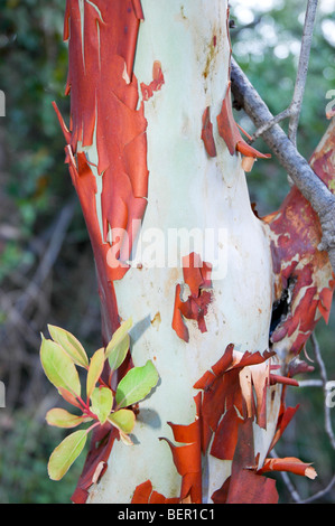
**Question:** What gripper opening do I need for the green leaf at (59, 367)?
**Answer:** 2.3 centimetres

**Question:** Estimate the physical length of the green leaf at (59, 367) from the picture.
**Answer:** 5.1 centimetres

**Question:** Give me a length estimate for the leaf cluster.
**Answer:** 13.2 centimetres

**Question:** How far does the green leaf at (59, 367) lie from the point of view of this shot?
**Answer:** 59.5 centimetres

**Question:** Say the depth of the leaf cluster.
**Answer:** 59.0 centimetres

